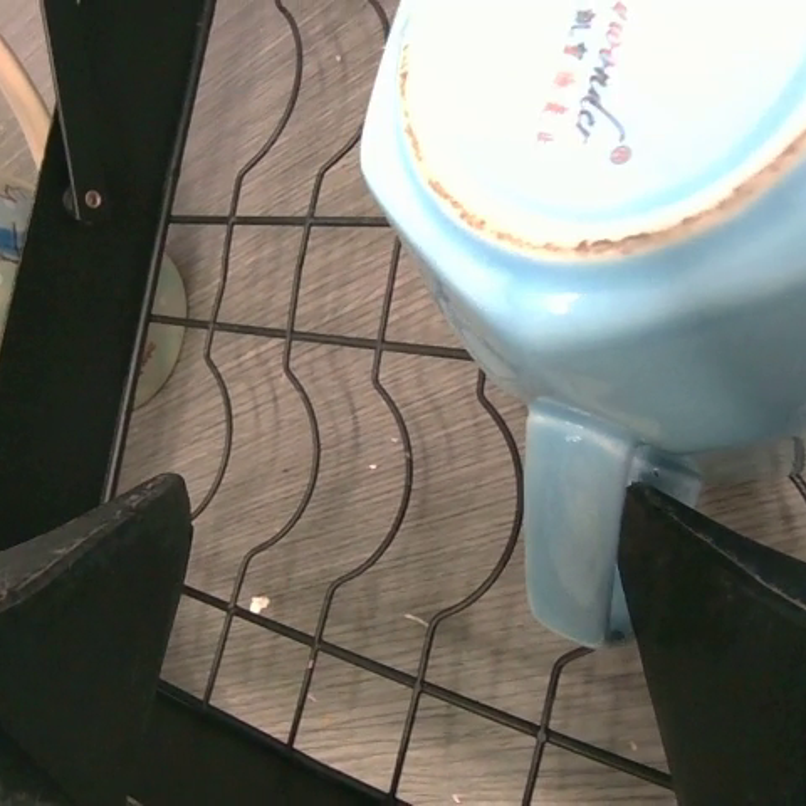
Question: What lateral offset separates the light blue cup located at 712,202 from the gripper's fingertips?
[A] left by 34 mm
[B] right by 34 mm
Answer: B

